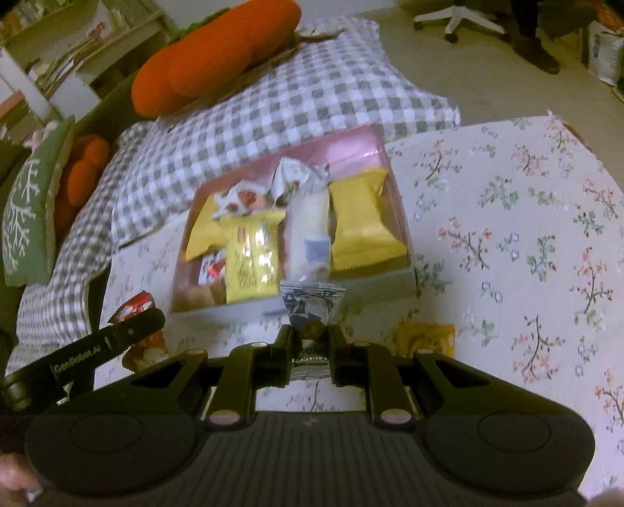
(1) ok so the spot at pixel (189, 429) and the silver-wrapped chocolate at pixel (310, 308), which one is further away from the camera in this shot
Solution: silver-wrapped chocolate at pixel (310, 308)
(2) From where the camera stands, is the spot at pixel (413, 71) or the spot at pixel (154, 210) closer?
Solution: spot at pixel (154, 210)
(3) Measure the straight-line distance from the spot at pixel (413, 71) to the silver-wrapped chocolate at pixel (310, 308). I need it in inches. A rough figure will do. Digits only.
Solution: 49
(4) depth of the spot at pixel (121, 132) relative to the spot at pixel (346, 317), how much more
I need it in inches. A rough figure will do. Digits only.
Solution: 14
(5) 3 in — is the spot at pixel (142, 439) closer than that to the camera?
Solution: yes
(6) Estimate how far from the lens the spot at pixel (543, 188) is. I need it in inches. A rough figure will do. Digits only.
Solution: 9
